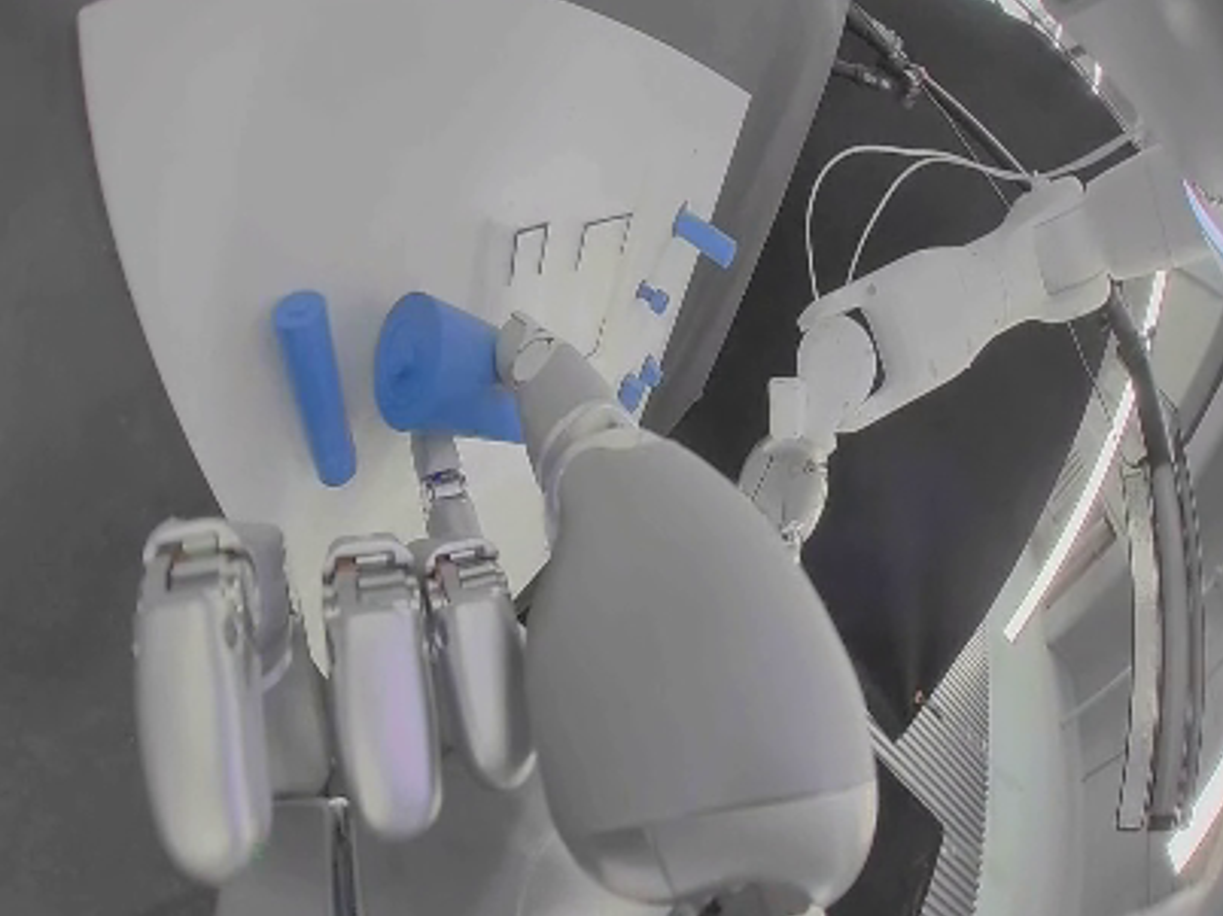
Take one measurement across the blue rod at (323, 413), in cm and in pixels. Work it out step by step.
True size: about 5.3 cm
Edge pixels: (293, 293), (341, 485)
Size in pixels = sqrt((341 - 293)^2 + (485 - 293)^2) = 198 px
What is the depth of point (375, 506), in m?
0.165
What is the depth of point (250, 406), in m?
0.097
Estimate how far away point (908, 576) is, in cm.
79.3
